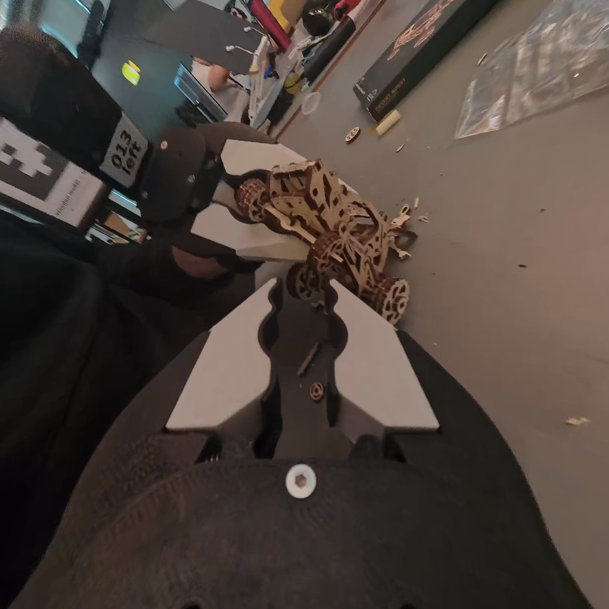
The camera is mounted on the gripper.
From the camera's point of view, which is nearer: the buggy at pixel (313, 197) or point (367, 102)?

the buggy at pixel (313, 197)

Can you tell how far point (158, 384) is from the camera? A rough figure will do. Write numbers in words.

seven centimetres

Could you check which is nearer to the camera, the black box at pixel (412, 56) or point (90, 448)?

point (90, 448)

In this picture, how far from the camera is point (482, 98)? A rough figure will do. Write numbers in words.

twenty centimetres

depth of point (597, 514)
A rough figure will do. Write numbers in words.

nine centimetres

